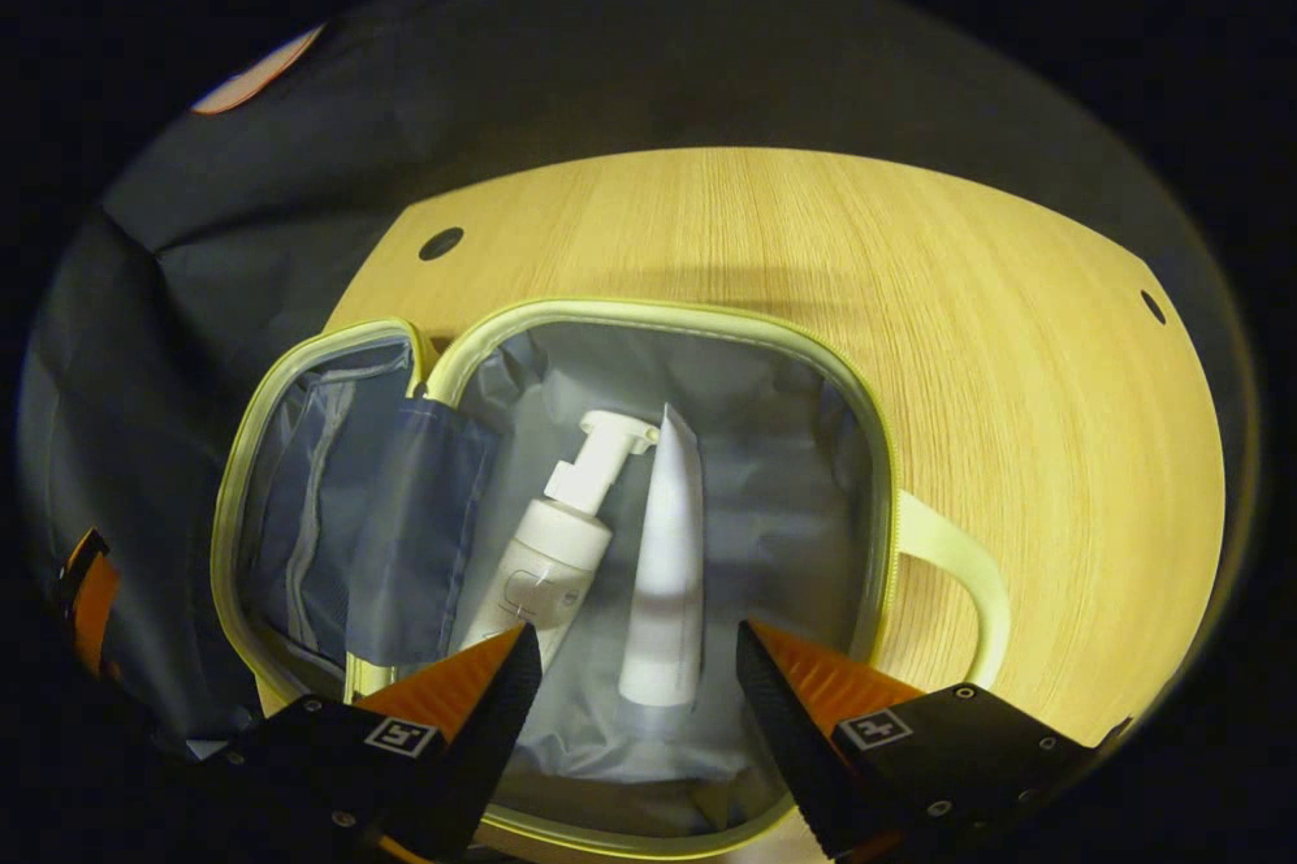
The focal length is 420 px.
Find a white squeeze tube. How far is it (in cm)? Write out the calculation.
Location: (665, 561)
Opposite edges: (639, 553), (704, 563)
Apparent size = √((704 − 639)² + (563 − 553)²) = 66 px
Actual size ≈ 2.8 cm
Depth = focal length × actual size ÷ apparent size = 420 × 2.8 ÷ 66 = 17.8 cm
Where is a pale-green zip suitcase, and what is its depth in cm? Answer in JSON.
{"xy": [798, 444], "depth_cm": 19.3}
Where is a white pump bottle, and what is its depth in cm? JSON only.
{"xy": [552, 567], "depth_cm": 17.2}
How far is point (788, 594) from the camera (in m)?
0.177
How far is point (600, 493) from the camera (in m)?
0.192
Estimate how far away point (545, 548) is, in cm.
17.4
